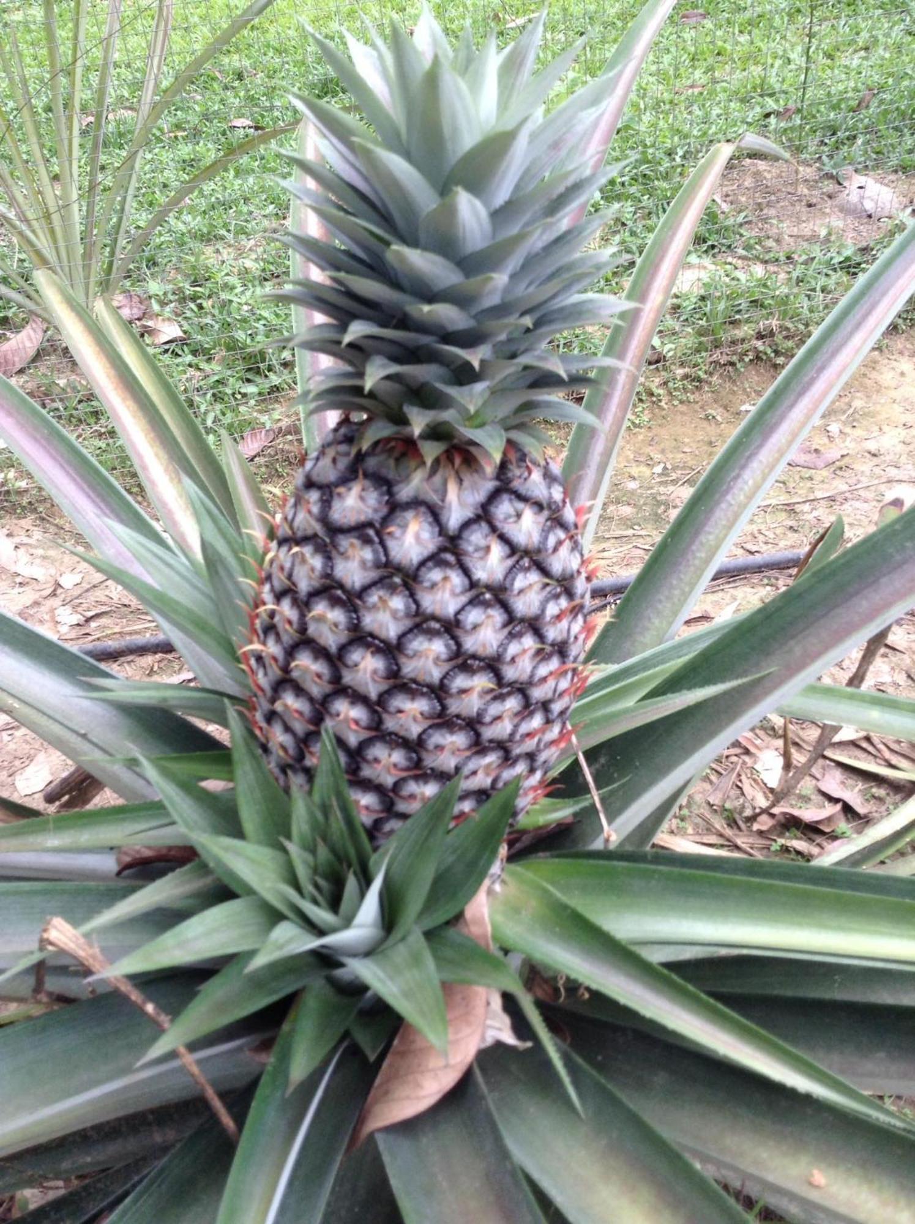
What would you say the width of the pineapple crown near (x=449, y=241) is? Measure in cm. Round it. Approximately 17 cm.
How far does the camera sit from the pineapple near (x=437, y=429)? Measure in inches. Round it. Approximately 22 in.
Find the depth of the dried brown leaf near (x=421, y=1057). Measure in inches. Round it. Approximately 22 in.
